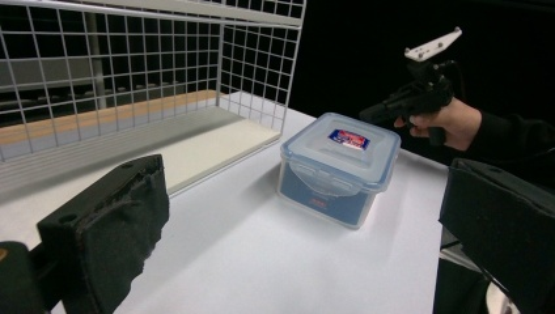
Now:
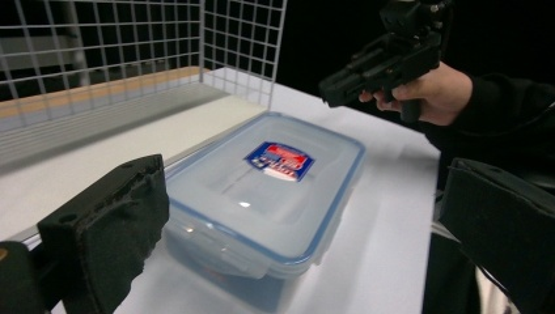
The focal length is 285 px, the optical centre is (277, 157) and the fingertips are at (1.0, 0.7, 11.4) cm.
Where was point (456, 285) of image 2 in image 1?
[467, 308]
